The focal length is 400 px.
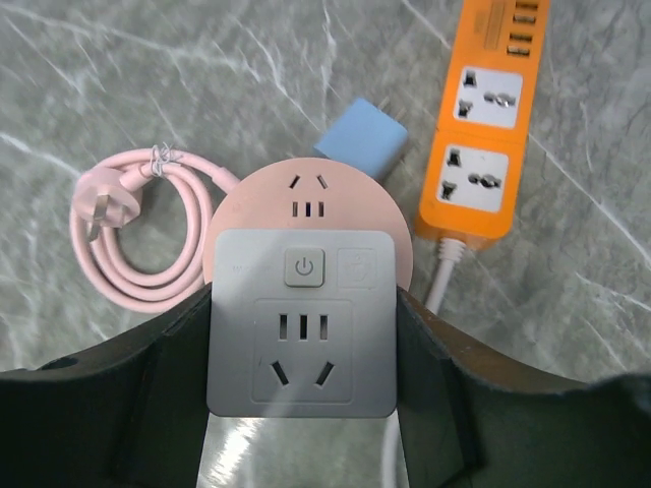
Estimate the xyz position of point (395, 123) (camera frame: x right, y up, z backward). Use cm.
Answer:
(4.1, 7.1, -23.0)

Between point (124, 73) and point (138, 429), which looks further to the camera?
point (124, 73)

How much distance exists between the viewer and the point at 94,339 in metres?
0.253

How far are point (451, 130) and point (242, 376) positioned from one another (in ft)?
0.569

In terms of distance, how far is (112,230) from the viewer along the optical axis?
0.265 meters

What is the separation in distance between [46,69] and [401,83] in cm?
26.6

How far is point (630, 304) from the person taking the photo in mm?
222

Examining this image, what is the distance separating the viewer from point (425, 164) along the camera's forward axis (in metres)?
0.251

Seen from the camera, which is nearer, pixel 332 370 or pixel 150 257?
pixel 332 370

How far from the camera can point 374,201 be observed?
18.7 cm

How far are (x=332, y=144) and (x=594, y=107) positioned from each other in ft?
0.549

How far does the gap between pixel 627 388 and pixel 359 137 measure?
0.208 meters

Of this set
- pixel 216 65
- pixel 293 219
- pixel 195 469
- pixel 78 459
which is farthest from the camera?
pixel 216 65

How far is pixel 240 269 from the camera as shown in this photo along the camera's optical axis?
129 millimetres

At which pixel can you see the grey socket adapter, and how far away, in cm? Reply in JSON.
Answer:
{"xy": [301, 323], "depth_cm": 12.6}

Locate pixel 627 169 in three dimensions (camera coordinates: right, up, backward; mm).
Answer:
(182, 47, -236)

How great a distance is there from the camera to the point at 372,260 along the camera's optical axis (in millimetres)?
131

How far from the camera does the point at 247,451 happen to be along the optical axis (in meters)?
0.229
